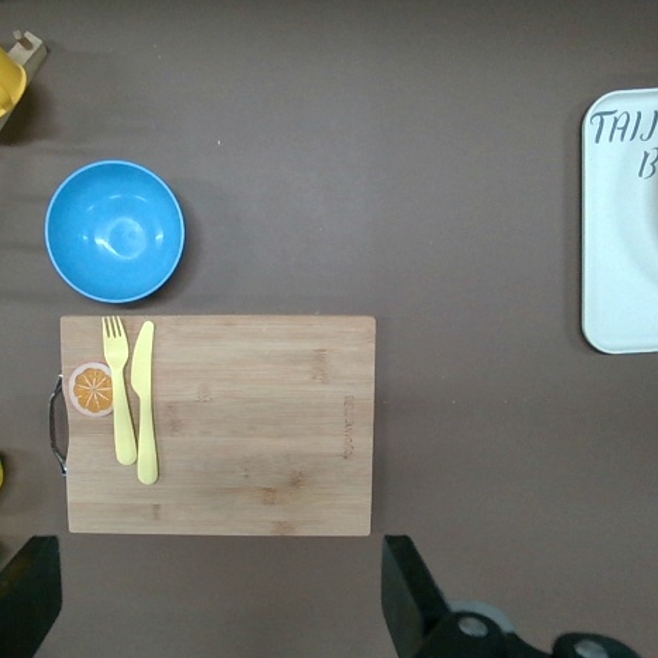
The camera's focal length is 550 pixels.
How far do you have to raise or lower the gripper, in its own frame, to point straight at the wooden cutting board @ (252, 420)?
down by 0.057m
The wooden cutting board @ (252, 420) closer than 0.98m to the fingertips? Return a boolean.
true
